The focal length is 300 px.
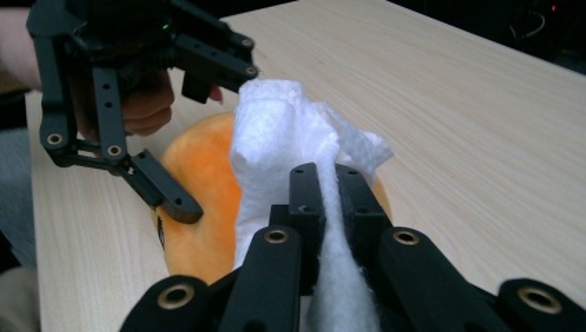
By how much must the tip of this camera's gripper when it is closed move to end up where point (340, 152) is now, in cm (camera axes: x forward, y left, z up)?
(1.9, -1.2, 1.2)

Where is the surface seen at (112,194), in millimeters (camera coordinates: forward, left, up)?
(253, 153, -24)

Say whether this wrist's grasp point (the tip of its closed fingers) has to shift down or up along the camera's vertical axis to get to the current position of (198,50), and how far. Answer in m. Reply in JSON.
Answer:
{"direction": "up", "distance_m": 0.073}

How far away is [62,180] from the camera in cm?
26.4

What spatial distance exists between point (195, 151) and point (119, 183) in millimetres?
163

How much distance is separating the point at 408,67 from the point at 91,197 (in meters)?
0.392

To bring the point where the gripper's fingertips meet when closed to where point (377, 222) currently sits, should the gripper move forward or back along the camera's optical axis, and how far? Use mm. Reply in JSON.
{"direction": "back", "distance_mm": 38}

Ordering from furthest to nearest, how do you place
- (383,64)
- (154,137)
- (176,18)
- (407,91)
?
(383,64), (407,91), (154,137), (176,18)

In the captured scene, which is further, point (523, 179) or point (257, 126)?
point (523, 179)

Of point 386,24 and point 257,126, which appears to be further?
point 386,24

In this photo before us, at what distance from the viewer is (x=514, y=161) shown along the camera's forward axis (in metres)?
0.278

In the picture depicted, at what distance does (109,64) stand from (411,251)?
0.168m

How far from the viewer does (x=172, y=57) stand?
0.174 meters

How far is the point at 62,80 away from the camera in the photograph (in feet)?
0.465

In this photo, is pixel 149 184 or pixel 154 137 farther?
pixel 154 137

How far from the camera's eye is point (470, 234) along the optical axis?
0.225m

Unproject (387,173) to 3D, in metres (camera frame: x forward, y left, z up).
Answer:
(0.268, -0.085, -0.007)

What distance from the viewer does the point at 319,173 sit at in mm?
111

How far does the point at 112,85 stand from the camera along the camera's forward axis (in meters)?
0.150

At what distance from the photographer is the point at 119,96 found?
5.92 inches

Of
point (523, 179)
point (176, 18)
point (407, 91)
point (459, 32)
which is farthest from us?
point (459, 32)

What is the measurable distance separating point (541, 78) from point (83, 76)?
0.489 metres

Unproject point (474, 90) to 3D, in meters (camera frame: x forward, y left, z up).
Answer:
(0.361, -0.220, 0.091)

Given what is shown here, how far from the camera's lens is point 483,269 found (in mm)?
206

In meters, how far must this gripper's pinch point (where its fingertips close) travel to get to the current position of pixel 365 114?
0.238

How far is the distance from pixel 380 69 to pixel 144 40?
1.023 feet

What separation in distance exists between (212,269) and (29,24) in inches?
5.72
